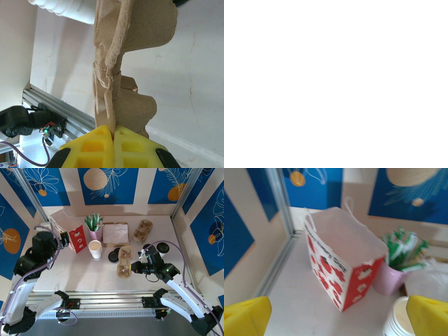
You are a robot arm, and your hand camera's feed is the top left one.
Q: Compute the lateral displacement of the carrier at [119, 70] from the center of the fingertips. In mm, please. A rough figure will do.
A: Right: 4mm.
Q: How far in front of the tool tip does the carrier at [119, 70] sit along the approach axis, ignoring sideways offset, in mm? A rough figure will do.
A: 15mm.
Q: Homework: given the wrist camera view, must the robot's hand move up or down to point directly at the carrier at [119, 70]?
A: Up.
